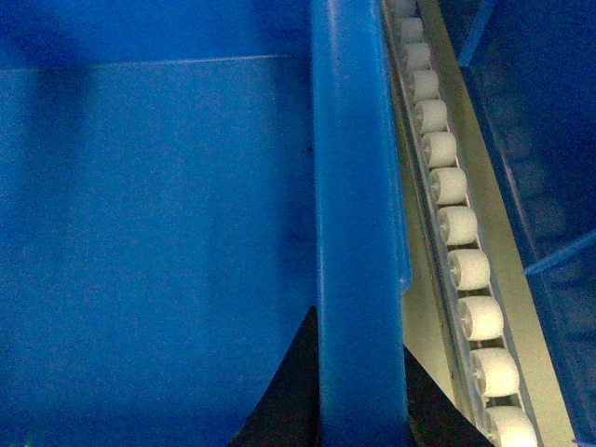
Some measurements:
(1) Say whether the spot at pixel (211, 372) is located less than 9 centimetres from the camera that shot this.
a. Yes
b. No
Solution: b
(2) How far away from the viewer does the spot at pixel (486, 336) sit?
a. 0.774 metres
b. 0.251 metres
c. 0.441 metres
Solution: b
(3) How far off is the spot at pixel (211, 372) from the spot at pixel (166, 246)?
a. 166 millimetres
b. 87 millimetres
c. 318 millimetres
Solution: b
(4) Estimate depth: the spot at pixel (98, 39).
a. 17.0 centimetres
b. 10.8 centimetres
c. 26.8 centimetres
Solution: c
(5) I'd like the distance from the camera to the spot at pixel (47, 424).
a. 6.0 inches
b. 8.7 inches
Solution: b
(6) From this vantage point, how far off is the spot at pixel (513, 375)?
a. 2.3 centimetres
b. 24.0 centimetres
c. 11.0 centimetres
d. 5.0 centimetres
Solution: b
